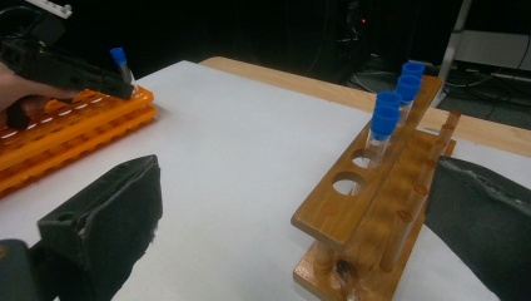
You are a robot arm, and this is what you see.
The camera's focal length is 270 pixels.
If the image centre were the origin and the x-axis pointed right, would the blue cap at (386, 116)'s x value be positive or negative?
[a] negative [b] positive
[b]
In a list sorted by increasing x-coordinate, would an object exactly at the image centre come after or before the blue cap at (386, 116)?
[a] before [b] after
[a]
